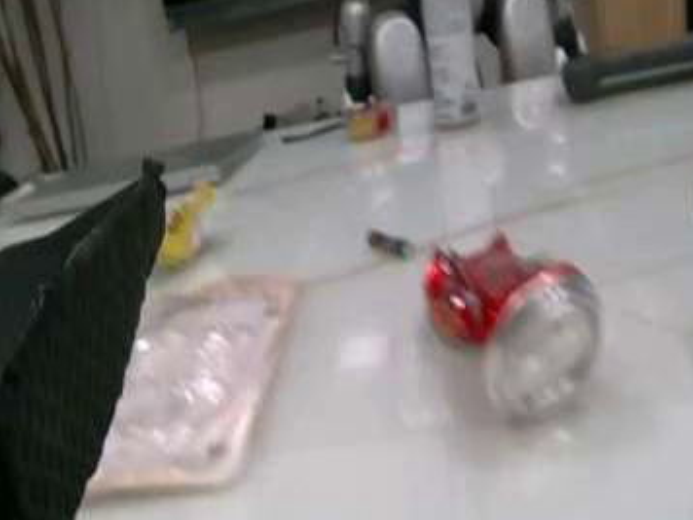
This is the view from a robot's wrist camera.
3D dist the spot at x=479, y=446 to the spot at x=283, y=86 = 96.5 inches
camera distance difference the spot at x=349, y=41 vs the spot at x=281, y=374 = 30.1 inches
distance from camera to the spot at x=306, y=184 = 27.0 inches
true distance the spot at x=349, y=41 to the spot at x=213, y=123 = 65.5 inches
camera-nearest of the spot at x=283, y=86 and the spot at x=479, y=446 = The spot at x=479, y=446
